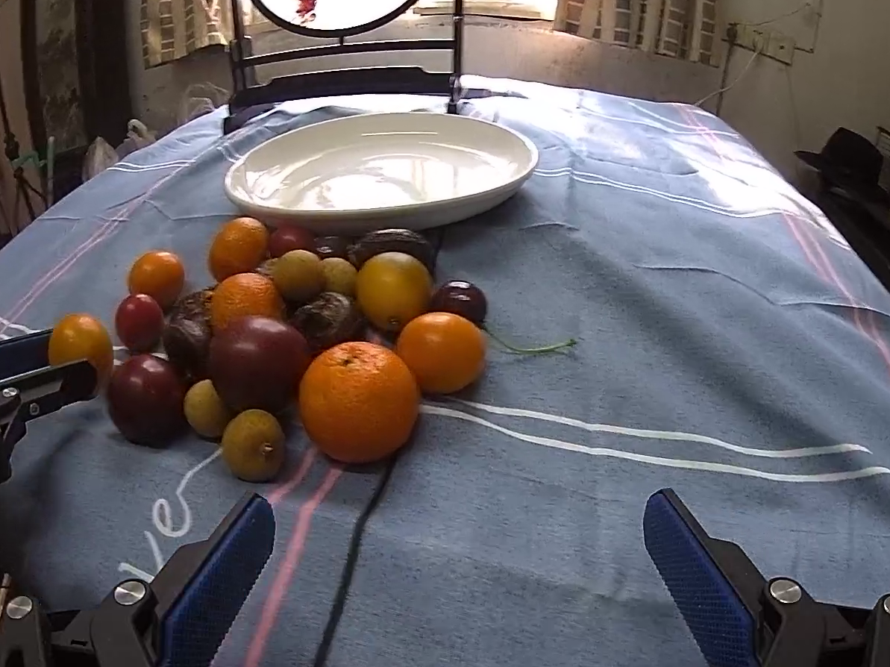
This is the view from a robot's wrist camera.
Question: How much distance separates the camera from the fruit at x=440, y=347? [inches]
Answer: The depth is 7.2 inches.

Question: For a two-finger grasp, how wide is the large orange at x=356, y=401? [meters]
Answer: I'd estimate 0.043 meters.

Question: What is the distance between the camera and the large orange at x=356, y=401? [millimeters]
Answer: The depth is 154 millimeters.

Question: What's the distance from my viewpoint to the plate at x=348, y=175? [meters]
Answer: Around 0.375 meters.

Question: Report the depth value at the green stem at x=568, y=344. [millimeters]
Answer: Maybe 221 millimeters.

